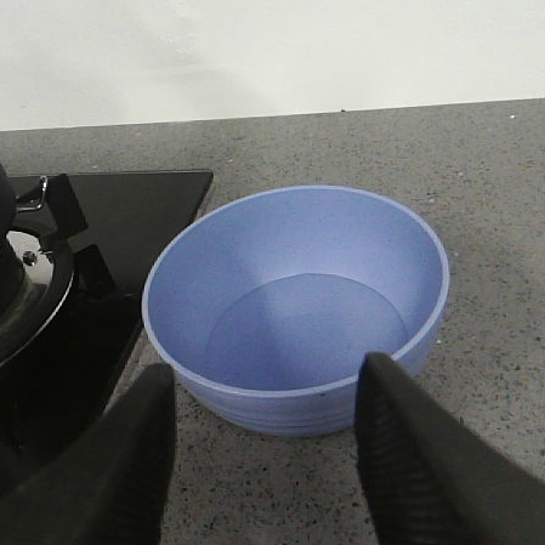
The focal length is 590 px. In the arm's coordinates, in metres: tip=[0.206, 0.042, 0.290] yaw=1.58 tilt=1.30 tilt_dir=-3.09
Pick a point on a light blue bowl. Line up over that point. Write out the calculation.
Light blue bowl: at (270, 299)
Going straight down, the gripper lands: below the picture
Gap right in the picture ≈ -0.023 m
Gap up in the picture ≈ 0.195 m
Picture right, in the arm's axes = (cos(yaw), sin(yaw)) = (cos(1.58), sin(1.58)) = (-0.009, 1.000)
Picture up, in the arm's axes = (-sin(yaw), cos(yaw)) = (-1.000, -0.009)
Move = gap right × picture right + gap up × picture up = -0.023 × (-0.009, 1.000) + 0.195 × (-1.000, -0.009) = (-0.195, -0.025) m
Target = tip + move = (0.206, 0.042) + (-0.195, -0.025) = (0.011, 0.017) m
Distance to move = √((-0.195)² + (-0.025)²) = 0.197 m
Already lined up (within 0.02 m)? 0.197 ≥ 0.02, so no
